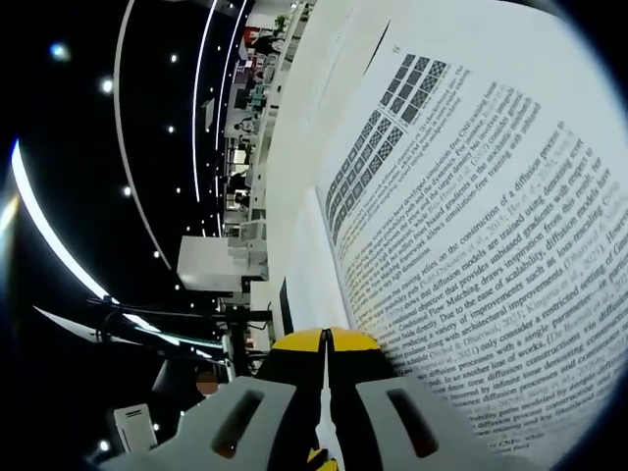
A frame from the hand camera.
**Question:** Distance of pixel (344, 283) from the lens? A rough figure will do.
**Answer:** Maybe 12 cm.

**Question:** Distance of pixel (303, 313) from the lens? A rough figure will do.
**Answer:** Maybe 23 cm.

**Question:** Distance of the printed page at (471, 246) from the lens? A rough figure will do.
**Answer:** Maybe 5 cm.

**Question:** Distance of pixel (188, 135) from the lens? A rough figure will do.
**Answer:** Maybe 367 cm.

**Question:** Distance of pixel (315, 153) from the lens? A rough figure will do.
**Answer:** Maybe 23 cm.

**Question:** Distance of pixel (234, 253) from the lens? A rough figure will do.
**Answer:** Maybe 370 cm.

